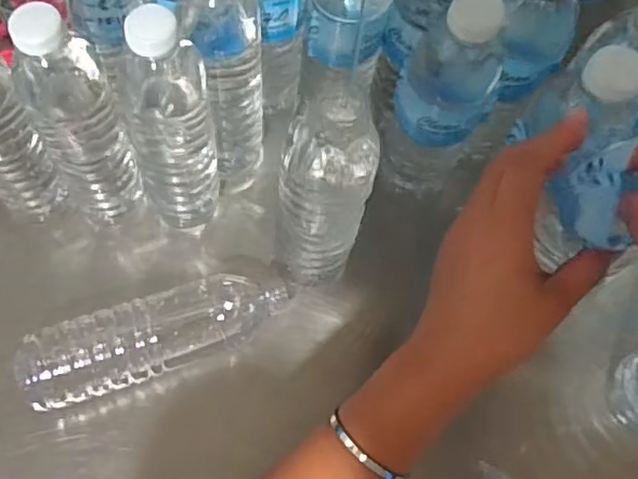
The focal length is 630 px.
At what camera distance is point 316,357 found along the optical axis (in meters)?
0.50

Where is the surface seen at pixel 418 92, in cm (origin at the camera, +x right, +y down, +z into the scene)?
(6.7, -10.1, 45.3)

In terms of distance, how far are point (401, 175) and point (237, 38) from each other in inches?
7.48

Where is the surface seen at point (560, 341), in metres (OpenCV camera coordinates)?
(0.185, 0.081, 0.511)

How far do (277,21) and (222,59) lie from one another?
0.174 feet

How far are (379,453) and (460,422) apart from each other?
19.1 centimetres

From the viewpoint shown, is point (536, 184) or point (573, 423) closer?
point (536, 184)

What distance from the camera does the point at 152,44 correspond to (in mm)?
369

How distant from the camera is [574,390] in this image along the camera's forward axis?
0.50 metres

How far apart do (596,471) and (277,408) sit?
9.55 inches

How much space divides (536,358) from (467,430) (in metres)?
0.08

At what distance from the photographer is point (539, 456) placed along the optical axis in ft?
1.59

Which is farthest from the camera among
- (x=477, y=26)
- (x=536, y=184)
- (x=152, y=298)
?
(x=152, y=298)

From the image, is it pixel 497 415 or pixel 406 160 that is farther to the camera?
pixel 406 160

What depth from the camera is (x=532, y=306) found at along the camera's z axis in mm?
336

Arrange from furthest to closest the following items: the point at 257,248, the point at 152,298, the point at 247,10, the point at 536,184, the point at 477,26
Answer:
the point at 257,248 > the point at 152,298 > the point at 247,10 > the point at 477,26 > the point at 536,184

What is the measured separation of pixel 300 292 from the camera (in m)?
0.52

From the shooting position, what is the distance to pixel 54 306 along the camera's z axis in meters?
0.51

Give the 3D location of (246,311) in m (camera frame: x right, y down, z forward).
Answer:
(-0.059, 0.058, 0.493)

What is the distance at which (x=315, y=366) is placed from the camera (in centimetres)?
49.7

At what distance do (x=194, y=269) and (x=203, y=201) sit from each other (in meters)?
0.06

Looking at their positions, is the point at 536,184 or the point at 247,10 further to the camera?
the point at 247,10

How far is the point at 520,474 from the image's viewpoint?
1.568 feet
